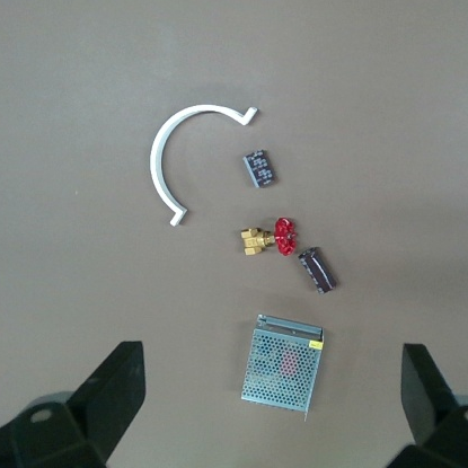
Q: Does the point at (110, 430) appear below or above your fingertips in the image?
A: below
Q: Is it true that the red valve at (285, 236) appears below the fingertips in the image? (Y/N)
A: N
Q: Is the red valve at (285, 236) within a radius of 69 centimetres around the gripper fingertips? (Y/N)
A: Y
